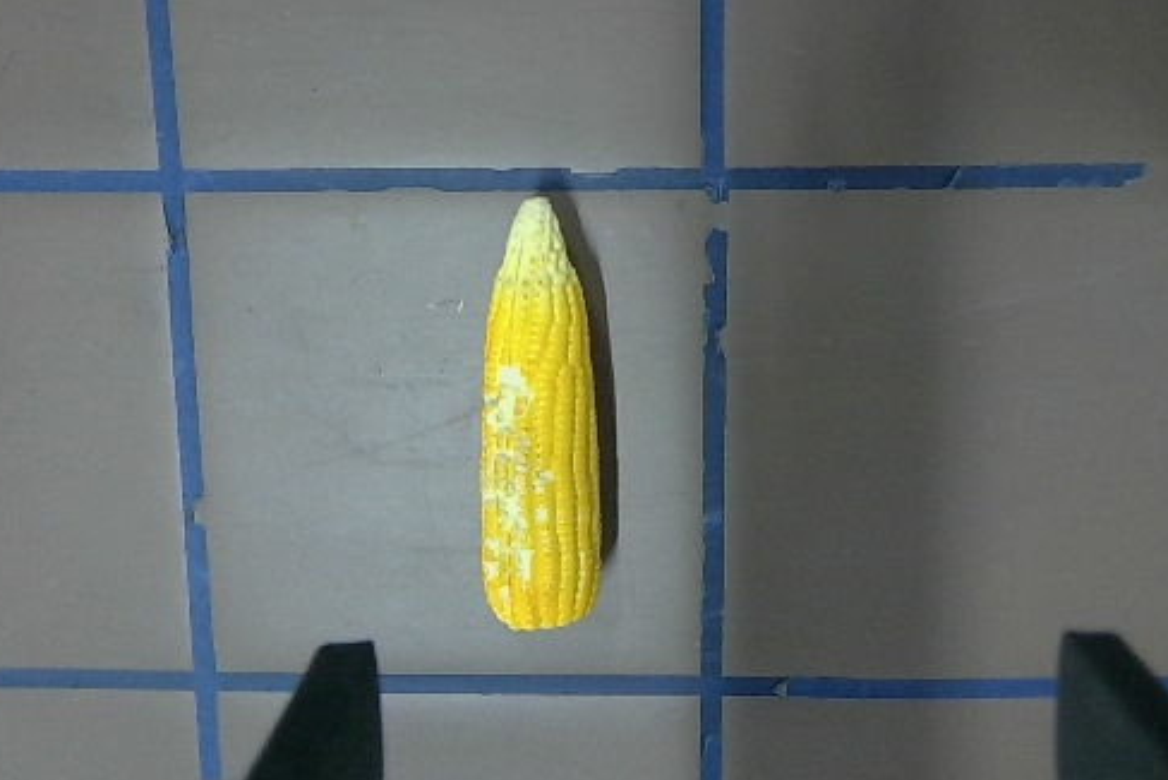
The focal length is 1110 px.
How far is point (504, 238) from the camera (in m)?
0.489
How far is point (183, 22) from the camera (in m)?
0.476
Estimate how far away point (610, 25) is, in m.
0.471
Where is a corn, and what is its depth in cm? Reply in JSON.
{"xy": [540, 433], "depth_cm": 45.7}
